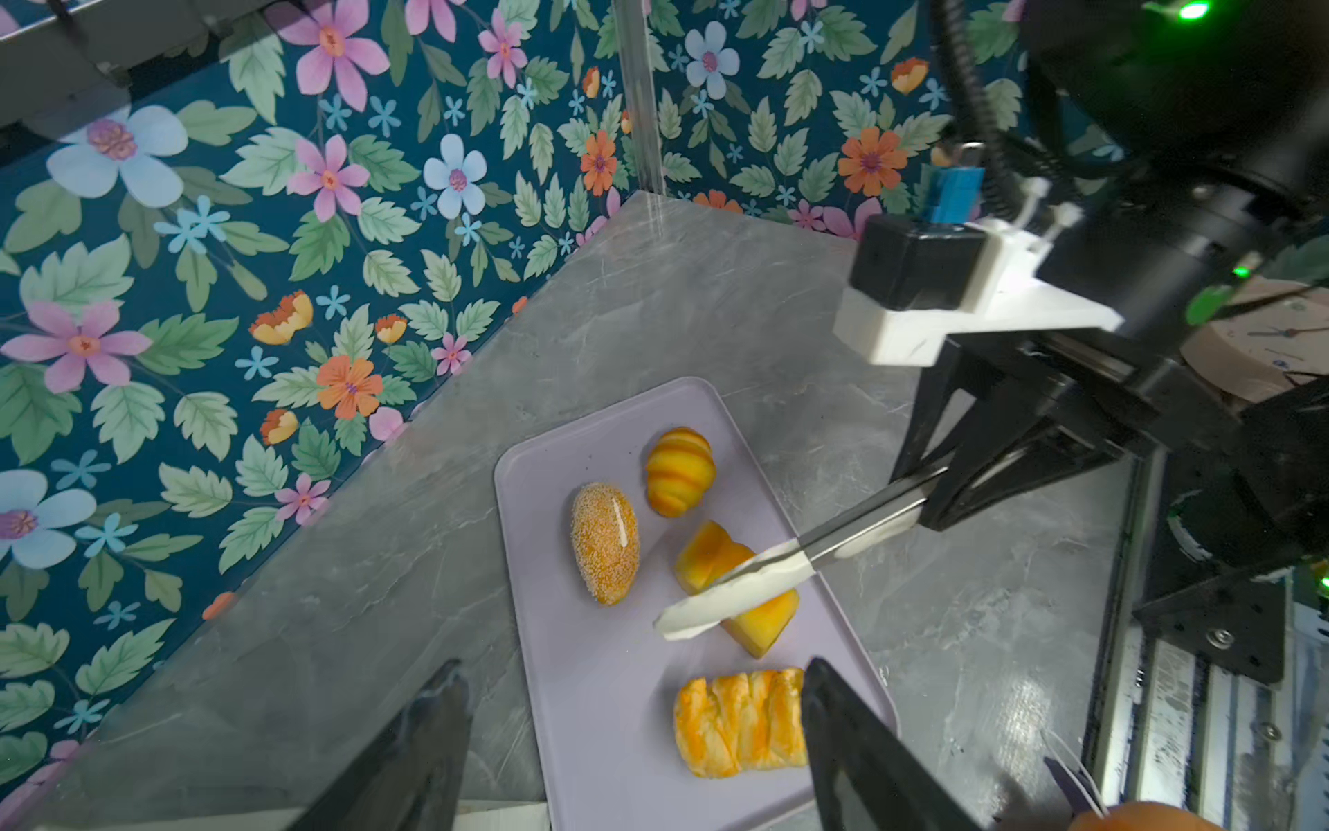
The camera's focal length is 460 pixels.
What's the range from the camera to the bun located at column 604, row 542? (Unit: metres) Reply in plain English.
From the viewpoint of this photo, the bun located at column 604, row 542 is 0.413 metres away.
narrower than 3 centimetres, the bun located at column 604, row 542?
no
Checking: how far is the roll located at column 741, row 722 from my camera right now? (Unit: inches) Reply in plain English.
The roll located at column 741, row 722 is at a depth of 12.9 inches.
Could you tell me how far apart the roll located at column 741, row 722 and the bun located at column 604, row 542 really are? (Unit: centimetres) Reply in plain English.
The straight-line distance between the roll located at column 741, row 722 and the bun located at column 604, row 542 is 16.6 centimetres.
